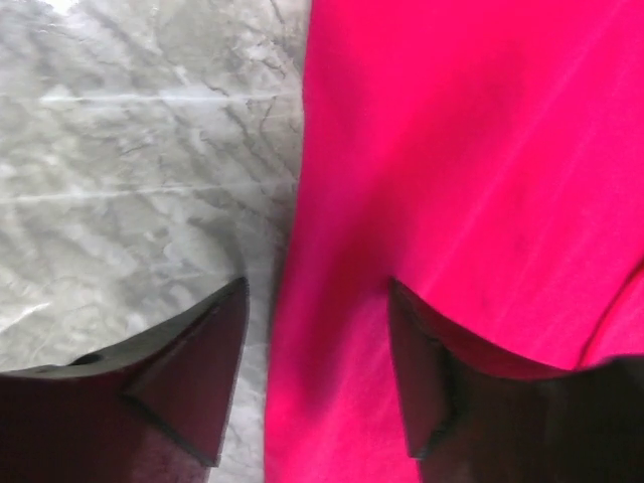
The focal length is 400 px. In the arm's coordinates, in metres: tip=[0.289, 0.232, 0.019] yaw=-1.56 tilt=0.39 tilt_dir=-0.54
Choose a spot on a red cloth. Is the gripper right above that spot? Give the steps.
Red cloth: pixel (473, 171)
Going straight down, the gripper lands at: (314, 283)
Error right in the picture ≈ 0.058 m
Error up in the picture ≈ 0.041 m
Picture right, in the arm's axes = (cos(yaw), sin(yaw)) = (cos(-1.56), sin(-1.56)) = (0.011, -1.000)
Picture up, in the arm's axes = (-sin(yaw), cos(yaw)) = (1.000, 0.011)
Move = error right × picture right + error up × picture up = 0.058 × (0.011, -1.000) + 0.041 × (1.000, 0.011) = (0.042, -0.058) m
New position = tip + move = (0.289, 0.232) + (0.042, -0.058) = (0.331, 0.174) m
Length of the move = √(0.042² + (-0.058)²) = 0.072 m
Lined up (within 0.02 m)? 0.072 ≥ 0.02, so no
